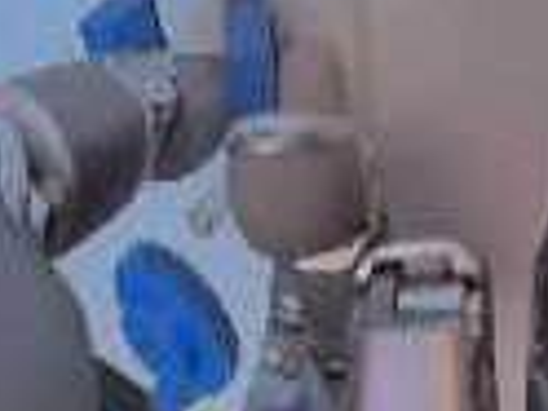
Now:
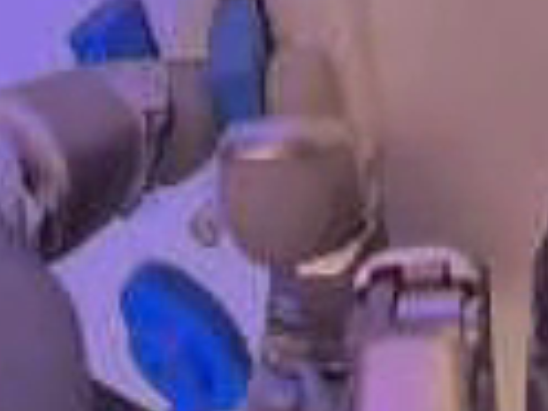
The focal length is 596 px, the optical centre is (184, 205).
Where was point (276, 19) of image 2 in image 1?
[284, 21]
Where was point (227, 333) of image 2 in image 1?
[218, 319]
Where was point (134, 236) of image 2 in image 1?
[134, 225]
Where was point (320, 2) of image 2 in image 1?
[325, 18]
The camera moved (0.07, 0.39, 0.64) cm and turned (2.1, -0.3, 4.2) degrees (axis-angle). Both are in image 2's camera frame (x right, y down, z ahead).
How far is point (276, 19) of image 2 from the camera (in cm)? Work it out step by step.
Match in image 1: (284, 21)
Lens distortion: too large to triangulate
Depth ~ 12.9 cm
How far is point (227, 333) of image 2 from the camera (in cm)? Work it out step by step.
Match in image 1: (218, 319)
Lens distortion: too large to triangulate
Depth ~ 20.8 cm
